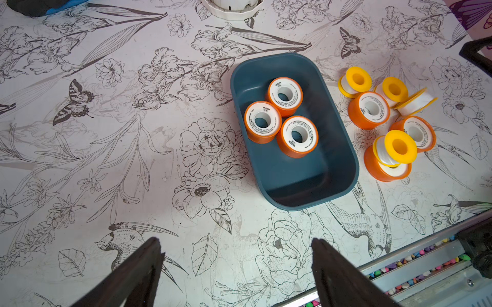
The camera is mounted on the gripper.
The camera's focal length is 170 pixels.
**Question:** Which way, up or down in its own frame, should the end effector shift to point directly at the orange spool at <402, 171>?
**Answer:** down

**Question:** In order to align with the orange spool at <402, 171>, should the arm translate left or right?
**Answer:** right

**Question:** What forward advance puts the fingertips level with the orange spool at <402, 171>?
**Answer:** ~20.2cm

